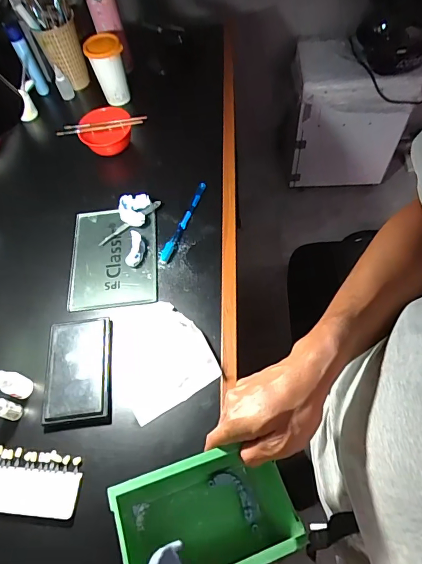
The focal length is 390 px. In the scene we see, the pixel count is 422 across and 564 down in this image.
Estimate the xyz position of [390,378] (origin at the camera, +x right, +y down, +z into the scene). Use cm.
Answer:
(15.8, 8.5, 33.9)

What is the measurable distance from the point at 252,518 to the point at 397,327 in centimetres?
24.6

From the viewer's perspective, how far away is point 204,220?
2.372ft

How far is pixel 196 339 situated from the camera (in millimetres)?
584

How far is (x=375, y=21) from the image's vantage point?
3.590 feet

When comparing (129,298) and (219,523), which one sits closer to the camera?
(219,523)

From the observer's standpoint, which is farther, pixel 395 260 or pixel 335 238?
pixel 335 238

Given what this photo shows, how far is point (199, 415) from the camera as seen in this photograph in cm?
55.2

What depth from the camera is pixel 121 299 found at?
0.640m

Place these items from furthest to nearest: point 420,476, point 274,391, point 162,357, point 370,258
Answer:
point 162,357, point 370,258, point 274,391, point 420,476

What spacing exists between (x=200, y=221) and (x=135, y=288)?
0.576 feet

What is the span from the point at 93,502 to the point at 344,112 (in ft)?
4.338

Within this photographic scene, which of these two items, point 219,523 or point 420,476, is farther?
point 219,523

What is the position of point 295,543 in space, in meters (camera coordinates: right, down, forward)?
(0.073, 0.225, 0.334)

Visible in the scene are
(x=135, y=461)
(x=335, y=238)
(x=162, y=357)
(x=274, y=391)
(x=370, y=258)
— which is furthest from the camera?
(x=335, y=238)

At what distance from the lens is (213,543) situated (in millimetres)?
397

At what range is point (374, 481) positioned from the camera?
330 millimetres

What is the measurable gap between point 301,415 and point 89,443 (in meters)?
0.336

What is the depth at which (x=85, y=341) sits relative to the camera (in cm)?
59.4

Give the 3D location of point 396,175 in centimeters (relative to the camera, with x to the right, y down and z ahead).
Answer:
(80.1, -45.9, 166.7)

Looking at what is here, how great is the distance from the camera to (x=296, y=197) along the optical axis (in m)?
1.687

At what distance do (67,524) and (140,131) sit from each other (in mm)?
705

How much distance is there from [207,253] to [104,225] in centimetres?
20.4
